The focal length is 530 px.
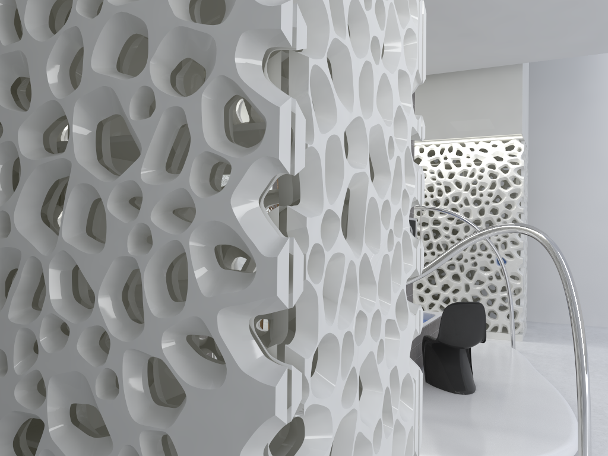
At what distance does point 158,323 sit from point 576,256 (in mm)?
10091

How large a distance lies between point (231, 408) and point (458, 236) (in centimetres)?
786

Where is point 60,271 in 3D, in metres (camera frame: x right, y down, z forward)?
(-0.63, 0.11, 1.35)

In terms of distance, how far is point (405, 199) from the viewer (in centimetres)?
196

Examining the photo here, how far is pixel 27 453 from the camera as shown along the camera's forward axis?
1.49 metres

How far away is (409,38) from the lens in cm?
204

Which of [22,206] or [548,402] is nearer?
[22,206]

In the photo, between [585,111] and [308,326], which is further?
[585,111]

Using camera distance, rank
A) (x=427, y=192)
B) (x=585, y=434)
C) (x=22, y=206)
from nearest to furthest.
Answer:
(x=22, y=206), (x=585, y=434), (x=427, y=192)

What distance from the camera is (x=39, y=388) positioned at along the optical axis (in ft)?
4.98

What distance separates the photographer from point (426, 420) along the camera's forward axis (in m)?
4.06

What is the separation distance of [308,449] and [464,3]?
5.36 m

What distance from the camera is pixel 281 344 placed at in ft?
4.19

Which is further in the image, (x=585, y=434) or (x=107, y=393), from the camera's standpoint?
(x=585, y=434)

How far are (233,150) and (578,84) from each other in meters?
10.4

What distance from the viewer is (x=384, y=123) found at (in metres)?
1.68

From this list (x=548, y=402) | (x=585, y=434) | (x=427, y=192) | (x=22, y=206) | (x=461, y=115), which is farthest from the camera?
(x=427, y=192)

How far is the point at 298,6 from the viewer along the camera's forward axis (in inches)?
48.1

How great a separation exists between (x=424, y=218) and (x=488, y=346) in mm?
2550

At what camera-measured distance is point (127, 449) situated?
1228mm

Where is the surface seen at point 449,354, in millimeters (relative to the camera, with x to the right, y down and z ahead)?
(1418, 1233, 5123)

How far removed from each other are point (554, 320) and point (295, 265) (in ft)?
33.0

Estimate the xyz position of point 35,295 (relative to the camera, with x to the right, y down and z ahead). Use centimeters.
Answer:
(-76, 19, 150)
